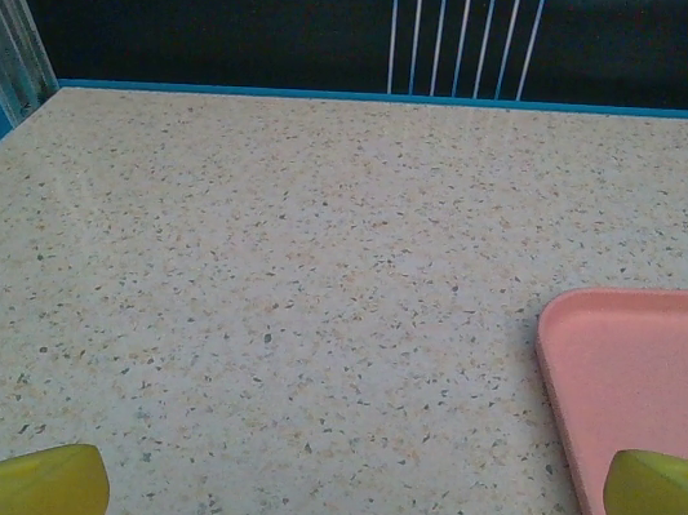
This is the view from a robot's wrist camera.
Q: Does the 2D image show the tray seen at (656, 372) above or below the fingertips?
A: above
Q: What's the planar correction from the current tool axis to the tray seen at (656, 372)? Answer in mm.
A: right 128 mm / down 53 mm
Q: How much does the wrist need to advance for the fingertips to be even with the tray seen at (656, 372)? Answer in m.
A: ~0.11 m
